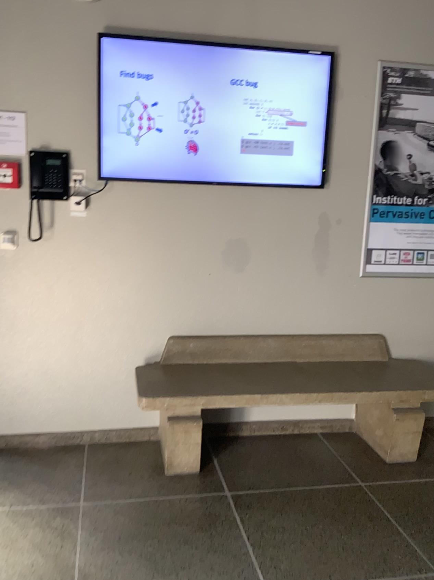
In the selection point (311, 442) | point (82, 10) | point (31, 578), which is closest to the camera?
point (31, 578)

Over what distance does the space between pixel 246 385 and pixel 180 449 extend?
47 cm

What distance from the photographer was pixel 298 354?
10.5 feet

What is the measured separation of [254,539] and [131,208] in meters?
1.75

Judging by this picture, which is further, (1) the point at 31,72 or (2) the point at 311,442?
(2) the point at 311,442

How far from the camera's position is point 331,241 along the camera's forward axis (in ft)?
10.7

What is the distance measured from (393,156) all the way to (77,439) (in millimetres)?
2446

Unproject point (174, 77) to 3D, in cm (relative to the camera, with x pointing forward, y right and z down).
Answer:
(286, -22, -111)

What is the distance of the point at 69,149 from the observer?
2880 millimetres

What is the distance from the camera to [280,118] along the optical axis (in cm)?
301

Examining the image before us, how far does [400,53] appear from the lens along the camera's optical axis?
3.13 metres

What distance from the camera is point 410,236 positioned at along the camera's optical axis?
11.0 ft

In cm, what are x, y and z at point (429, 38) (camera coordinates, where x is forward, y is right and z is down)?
(315, 121, -144)

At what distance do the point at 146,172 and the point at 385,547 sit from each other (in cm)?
209

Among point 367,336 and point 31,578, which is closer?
point 31,578

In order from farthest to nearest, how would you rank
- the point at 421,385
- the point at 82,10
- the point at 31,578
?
1. the point at 421,385
2. the point at 82,10
3. the point at 31,578

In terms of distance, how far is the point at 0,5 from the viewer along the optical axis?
106 inches

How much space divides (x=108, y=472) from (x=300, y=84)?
230cm

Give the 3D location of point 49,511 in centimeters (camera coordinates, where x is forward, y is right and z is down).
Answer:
(248, -75, 99)

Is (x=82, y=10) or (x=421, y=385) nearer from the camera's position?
(x=82, y=10)

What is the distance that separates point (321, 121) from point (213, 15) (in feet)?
2.65

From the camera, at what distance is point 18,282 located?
2948 millimetres

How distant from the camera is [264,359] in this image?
124 inches
